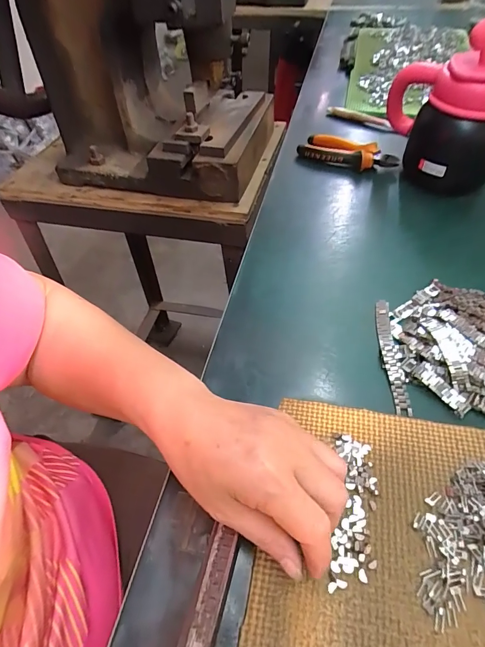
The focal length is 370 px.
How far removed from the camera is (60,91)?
530 millimetres

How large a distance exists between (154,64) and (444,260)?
1.625 ft

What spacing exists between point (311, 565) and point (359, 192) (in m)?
0.468

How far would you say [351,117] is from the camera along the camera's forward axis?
2.188ft

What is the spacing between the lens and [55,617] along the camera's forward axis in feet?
0.921

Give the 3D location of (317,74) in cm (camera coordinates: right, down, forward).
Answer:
(16.9, -55.9, 83.5)

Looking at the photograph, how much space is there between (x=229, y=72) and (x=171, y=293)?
50.59 inches

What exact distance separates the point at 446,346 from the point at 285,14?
1.527 meters

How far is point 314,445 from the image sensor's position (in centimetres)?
23.2

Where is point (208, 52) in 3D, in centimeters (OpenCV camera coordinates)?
(-4.4, -35.4, 48.4)

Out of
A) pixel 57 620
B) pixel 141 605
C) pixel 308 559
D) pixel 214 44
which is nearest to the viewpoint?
pixel 308 559

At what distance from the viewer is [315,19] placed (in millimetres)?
1243

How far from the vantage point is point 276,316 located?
0.383 meters

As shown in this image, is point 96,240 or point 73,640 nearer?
point 73,640

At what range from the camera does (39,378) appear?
31.9 cm

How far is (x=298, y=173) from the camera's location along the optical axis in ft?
1.887

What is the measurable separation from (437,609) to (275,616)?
0.319 ft

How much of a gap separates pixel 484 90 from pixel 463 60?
5.0 centimetres

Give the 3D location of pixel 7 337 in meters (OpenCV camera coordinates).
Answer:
(-0.168, 0.010, 0.266)

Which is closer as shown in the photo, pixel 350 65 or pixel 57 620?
pixel 57 620

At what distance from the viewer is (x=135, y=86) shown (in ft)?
1.741

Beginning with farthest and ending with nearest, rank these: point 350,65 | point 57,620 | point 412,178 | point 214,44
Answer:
point 350,65
point 412,178
point 214,44
point 57,620

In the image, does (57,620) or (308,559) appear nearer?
(308,559)
